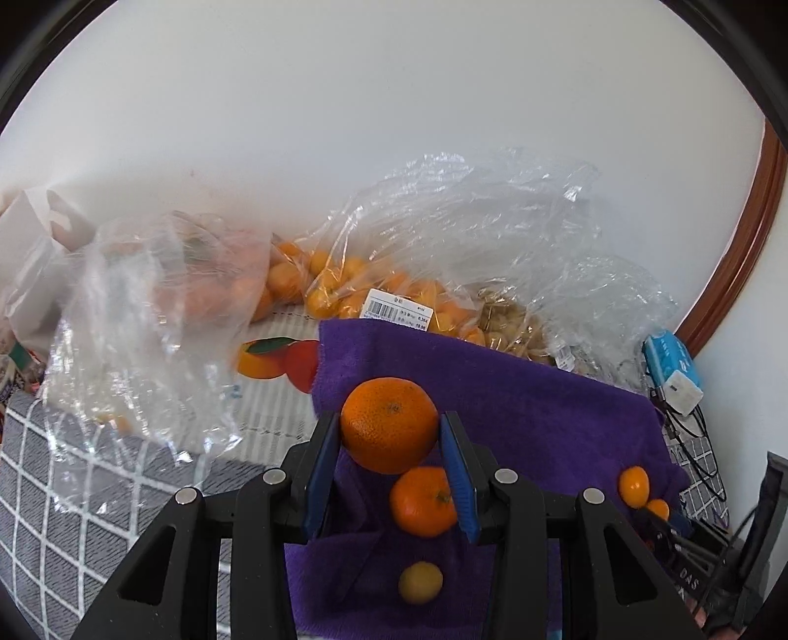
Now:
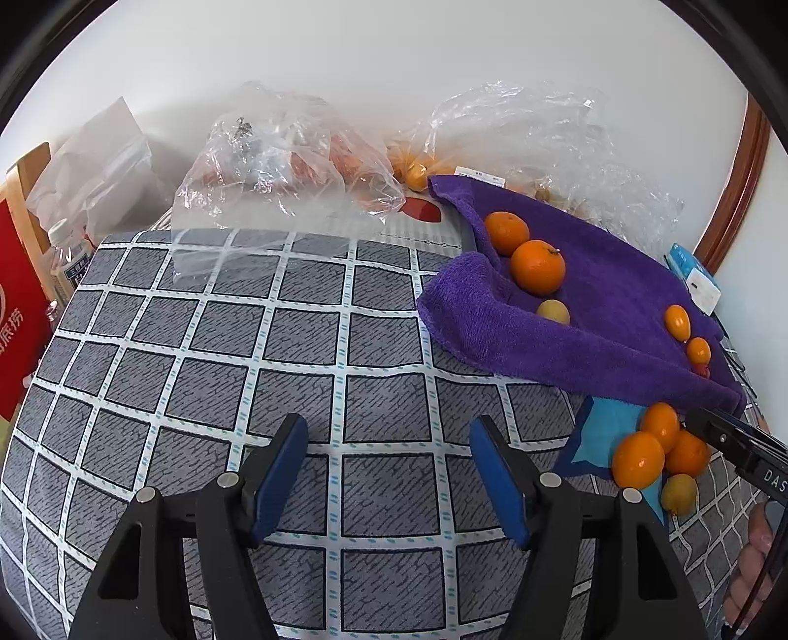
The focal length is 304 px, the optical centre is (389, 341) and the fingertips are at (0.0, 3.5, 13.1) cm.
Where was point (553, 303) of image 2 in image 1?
[422, 568]
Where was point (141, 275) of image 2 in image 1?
[38, 466]
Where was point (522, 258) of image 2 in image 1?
[400, 500]
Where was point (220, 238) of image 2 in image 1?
[86, 439]
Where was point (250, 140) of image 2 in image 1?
[112, 277]
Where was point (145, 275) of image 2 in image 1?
[41, 467]
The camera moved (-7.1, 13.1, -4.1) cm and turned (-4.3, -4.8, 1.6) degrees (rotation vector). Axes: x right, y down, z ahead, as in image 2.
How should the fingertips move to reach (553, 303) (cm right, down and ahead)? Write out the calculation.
In image 1: (422, 568)
Lens distortion: too large to triangulate
Depth ≈ 16.7 cm
Right of the camera ≈ 10.1 cm
Down from the camera ≈ -2.4 cm
Offset = (right, down, depth) − fingertips = (10.1, -2.4, 16.7) − (0.0, 3.5, 13.1) = (10.1, -5.9, 3.6) cm
Between the fingers? no
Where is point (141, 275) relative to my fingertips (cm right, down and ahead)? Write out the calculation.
In image 1: (38, 466)
Lens distortion: too large to triangulate
Depth ≈ 14.8 cm
Right of the camera ≈ -16.5 cm
Down from the camera ≈ -4.3 cm
Offset = (right, down, depth) − fingertips = (-16.5, -4.3, 14.8) − (0.0, 3.5, 13.1) = (-16.5, -7.8, 1.7) cm
Between the fingers? no
